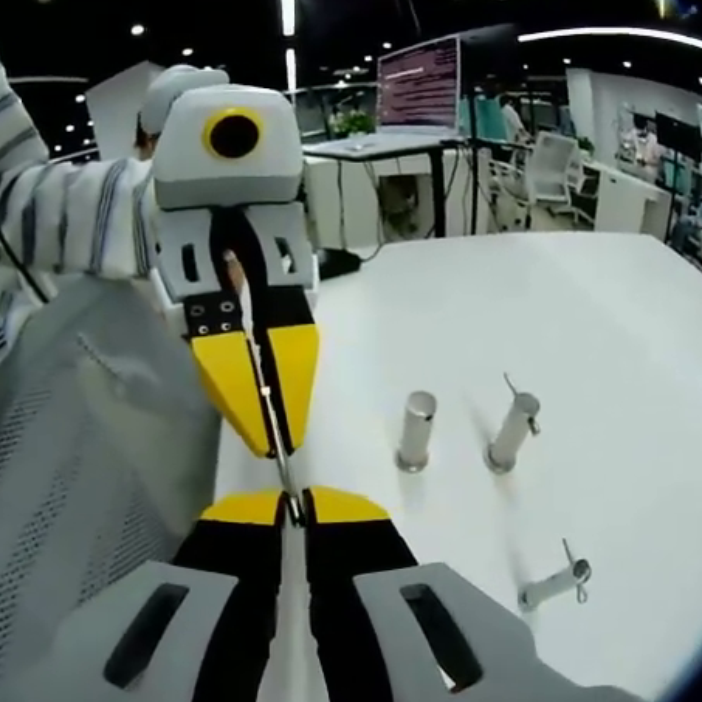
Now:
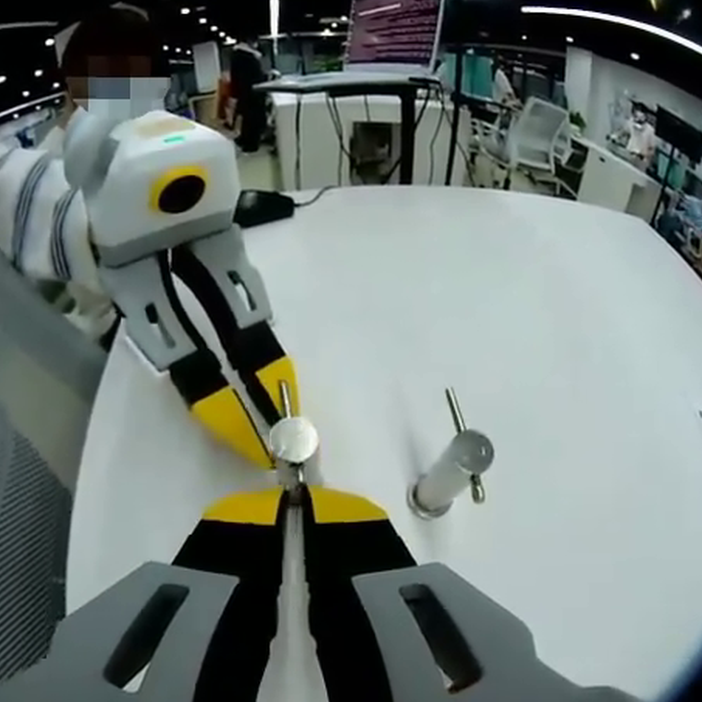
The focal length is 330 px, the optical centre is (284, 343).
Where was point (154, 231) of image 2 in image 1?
moved
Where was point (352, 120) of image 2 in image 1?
[381, 174]
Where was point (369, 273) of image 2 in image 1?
[428, 312]
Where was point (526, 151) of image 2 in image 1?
[542, 186]
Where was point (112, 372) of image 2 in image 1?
hidden
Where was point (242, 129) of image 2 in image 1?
hidden
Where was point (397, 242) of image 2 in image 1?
[445, 287]
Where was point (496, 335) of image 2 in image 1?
[527, 349]
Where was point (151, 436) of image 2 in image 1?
hidden
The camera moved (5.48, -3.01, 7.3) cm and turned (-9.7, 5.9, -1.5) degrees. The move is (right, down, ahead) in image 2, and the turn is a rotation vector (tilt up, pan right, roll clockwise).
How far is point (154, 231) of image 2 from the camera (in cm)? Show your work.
Match in image 1: it moved, so can't triangulate
Estimated depth ~ 14.0 cm
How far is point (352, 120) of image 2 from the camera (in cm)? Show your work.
Match in image 1: (381, 174)
Lens distortion: too large to triangulate
Estimated depth ~ 154.2 cm
